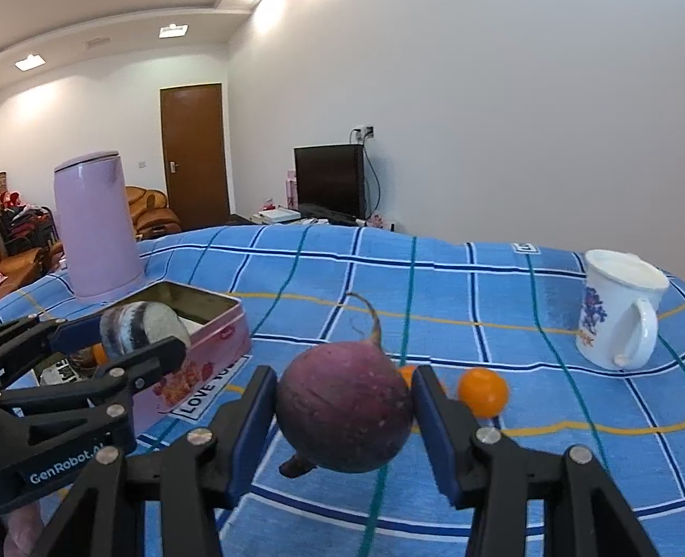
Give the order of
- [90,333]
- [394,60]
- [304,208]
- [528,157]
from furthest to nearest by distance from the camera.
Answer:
[304,208], [394,60], [528,157], [90,333]

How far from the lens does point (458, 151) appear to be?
137.8cm

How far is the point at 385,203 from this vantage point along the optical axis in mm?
1888

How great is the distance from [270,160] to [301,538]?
130.29 inches

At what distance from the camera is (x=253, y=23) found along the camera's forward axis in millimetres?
2796

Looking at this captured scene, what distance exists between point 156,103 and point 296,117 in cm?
246.6

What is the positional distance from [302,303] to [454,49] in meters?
1.490

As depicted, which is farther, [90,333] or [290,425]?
[90,333]

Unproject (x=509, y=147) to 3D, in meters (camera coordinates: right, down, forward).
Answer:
(0.691, -0.551, 1.158)

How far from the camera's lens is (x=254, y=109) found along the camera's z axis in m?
3.169

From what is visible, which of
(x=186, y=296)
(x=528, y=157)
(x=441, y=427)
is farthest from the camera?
(x=528, y=157)

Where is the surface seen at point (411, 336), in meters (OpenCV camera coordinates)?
(0.067, 0.057, 0.312)

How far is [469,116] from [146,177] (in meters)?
3.971

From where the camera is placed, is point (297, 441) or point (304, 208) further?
point (304, 208)

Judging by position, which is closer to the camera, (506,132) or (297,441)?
(297,441)

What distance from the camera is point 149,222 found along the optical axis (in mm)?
3138

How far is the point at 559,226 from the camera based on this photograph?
1065 millimetres

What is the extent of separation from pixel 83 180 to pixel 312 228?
0.363 m

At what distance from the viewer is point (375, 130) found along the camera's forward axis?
1.792 m

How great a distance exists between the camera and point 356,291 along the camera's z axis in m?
0.395

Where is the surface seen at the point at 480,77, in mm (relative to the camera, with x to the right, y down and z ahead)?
(604, -890, 1146)

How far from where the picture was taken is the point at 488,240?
136.8 cm

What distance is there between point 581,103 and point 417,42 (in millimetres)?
906
